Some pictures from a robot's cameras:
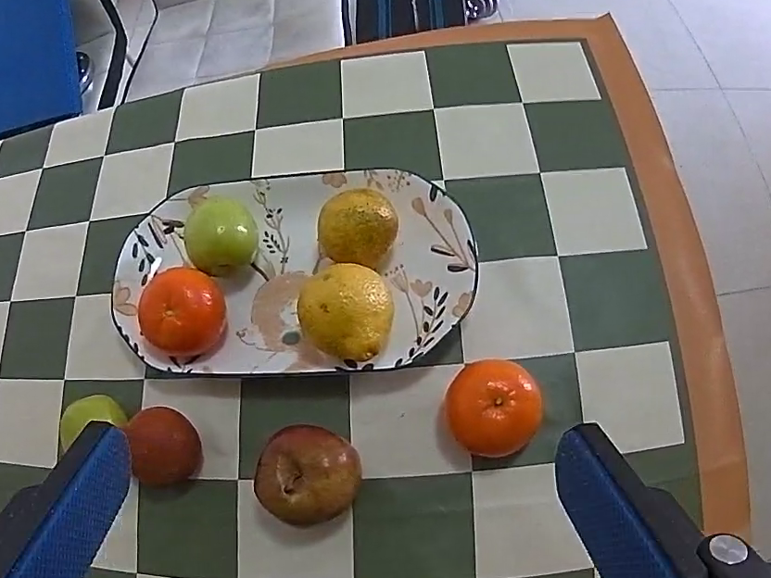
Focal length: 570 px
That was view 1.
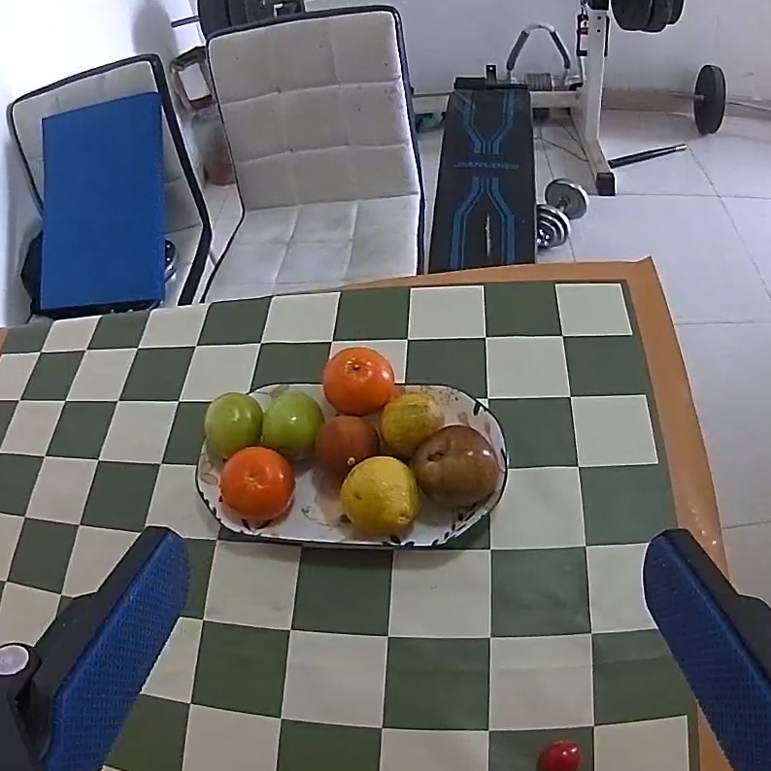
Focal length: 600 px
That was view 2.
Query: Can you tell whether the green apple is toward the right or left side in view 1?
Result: left
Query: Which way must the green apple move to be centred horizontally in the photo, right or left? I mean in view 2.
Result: right
